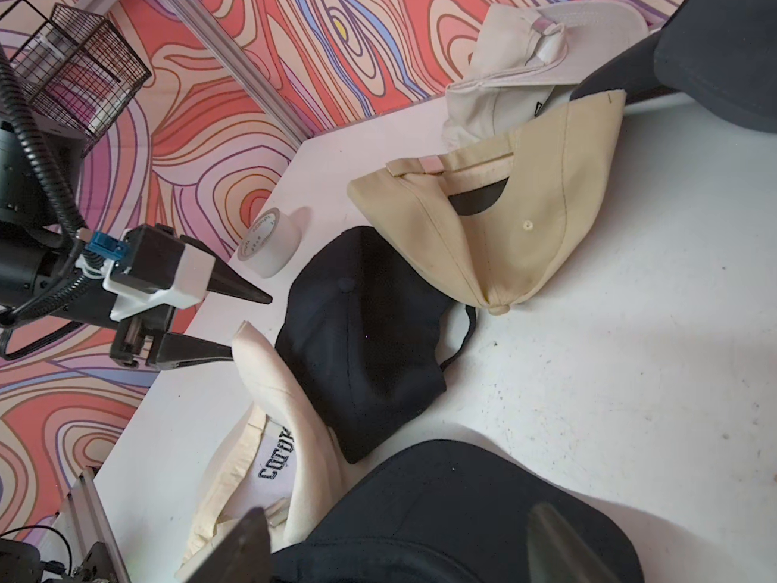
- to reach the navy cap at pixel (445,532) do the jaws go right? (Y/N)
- Y
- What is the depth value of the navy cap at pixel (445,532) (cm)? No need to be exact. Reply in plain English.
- The depth of the navy cap at pixel (445,532) is 24 cm.
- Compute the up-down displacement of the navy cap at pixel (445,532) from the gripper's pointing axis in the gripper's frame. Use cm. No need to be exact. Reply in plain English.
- Looking through the wrist camera, the vertical separation between the gripper's forward line and the navy cap at pixel (445,532) is 13 cm down.
